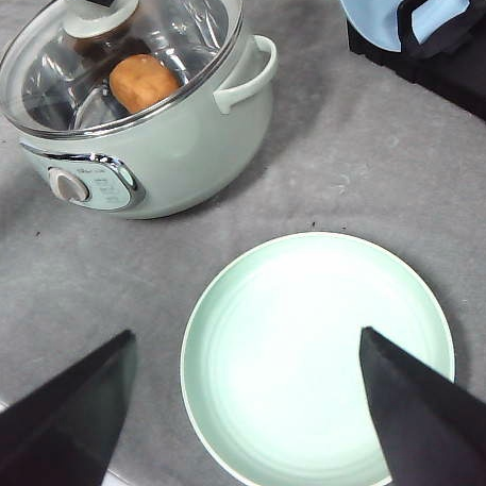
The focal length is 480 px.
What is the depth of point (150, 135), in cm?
38.2
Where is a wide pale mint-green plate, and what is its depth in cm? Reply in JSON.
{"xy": [273, 390], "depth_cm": 36.6}
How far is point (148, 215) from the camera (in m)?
0.46
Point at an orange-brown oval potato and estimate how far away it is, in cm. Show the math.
Position in the image: (141, 82)
Edge pixels: (115, 96), (164, 67)
Span in the image = √((164 − 115)² + (96 − 67)²) = 57 px
True span ≈ 5.9 cm
Distance from the camera = focal length × true span ÷ span in the image = 480 × 5.9 ÷ 57 = 49.7 cm
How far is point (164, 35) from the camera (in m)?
0.52
